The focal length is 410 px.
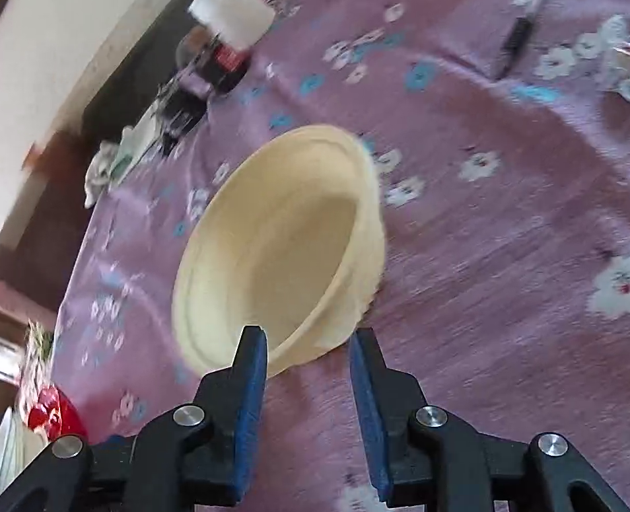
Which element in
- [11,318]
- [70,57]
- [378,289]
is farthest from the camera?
[11,318]

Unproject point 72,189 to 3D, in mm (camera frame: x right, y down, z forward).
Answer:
(-1148, -300, 1664)

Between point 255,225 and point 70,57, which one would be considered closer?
point 255,225

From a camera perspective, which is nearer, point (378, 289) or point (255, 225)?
point (378, 289)

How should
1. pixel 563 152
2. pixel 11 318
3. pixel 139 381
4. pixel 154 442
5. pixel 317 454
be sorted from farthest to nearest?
pixel 11 318, pixel 139 381, pixel 317 454, pixel 563 152, pixel 154 442

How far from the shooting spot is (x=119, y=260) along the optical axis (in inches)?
19.32

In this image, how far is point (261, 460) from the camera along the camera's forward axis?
20.1 centimetres

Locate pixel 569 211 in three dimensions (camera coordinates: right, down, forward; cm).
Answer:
(10.8, -1.7, 14.7)

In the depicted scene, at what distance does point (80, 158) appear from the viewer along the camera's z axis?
1.775 metres

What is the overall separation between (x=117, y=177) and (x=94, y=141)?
4.041 feet

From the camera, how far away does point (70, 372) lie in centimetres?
47.1

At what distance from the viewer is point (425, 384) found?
0.534 feet

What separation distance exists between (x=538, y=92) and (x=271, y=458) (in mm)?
241

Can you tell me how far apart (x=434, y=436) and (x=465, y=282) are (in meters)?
0.111

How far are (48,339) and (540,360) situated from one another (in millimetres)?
2358

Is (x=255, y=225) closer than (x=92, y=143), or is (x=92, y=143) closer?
(x=255, y=225)

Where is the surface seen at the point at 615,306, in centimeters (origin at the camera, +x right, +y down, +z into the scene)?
(11.0, 2.0, 11.8)

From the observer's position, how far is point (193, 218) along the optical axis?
381mm

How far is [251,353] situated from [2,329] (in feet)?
12.458

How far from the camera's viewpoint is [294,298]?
0.739ft

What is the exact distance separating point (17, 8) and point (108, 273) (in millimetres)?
1813

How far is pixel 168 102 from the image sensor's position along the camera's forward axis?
0.514 m

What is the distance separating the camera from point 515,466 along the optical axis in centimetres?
6.6
